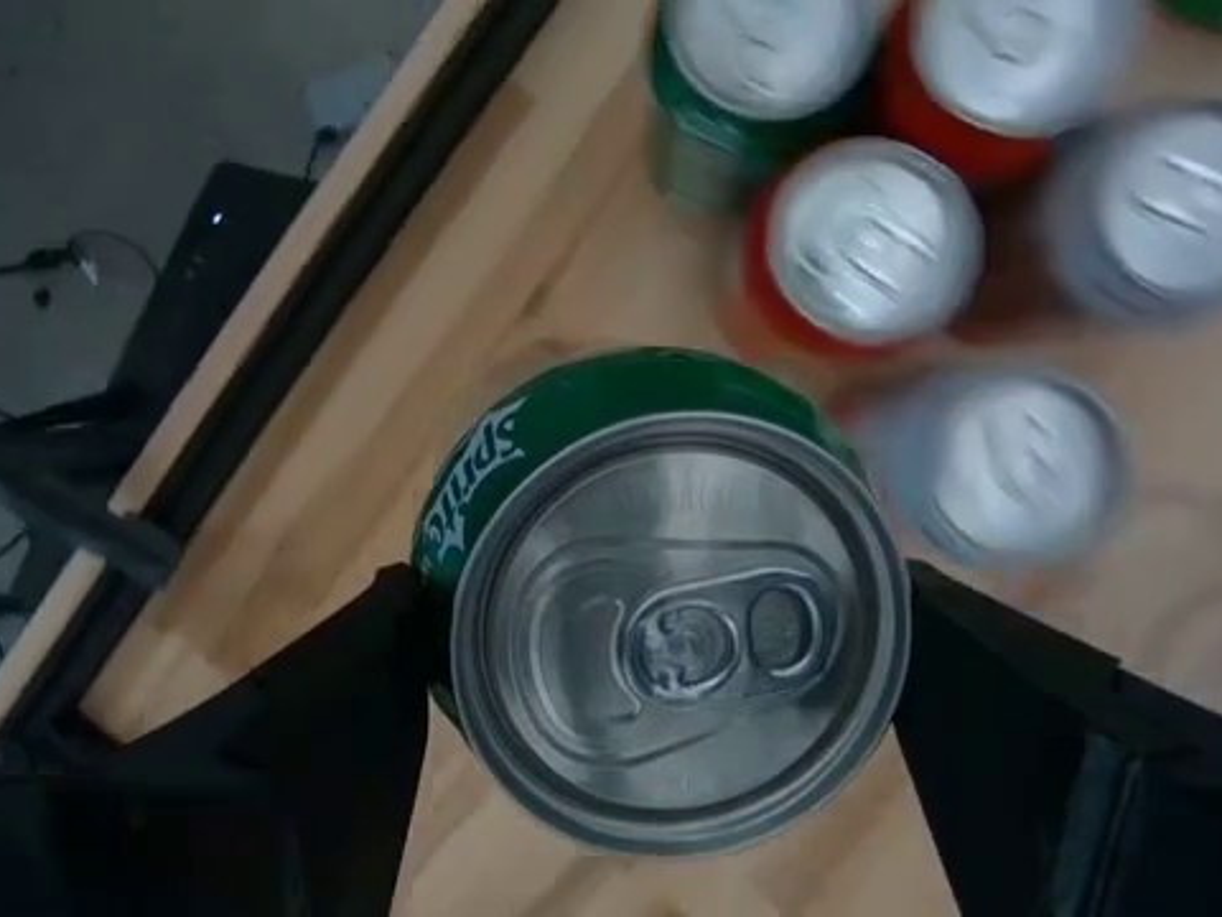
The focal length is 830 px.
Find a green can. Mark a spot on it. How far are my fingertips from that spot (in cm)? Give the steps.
Where the fingertips would meet: pixel (637, 610), depth ≈ 11.0 cm
Green can: pixel (762, 62), depth ≈ 23.1 cm
Forward = object depth - fingertip depth = 23.1 - 11.0 = 12.1 cm
Right of the fingertips ≈ 4.7 cm
Down from the fingertips ≈ -13.3 cm
Straight-line distance = sqrt(forward^2 + right^2 + down^2) = sqrt(12.1^2 + 4.7^2 + (-13.3)^2) = 18.6 cm
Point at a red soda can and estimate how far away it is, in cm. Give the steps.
Position in the image: (864, 238)
Opposite edges: (742, 250), (981, 250)
Size in pixels = 981 - 742 = 239 px
Actual size ≈ 6.6 cm
Distance = focal length * actual size / size in pixels = 830 * 6.6 / 239 = 22.9 cm
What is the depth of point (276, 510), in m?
0.379
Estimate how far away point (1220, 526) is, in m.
0.343
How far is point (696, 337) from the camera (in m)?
0.357
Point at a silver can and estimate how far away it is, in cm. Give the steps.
Position in the image: (683, 615)
Opposite edges: (454, 634), (907, 634)
Size in pixels = 907 - 454 = 453 px
Actual size ≈ 5.0 cm
Distance = focal length * actual size / size in pixels = 830 * 5.0 / 453 = 9.2 cm
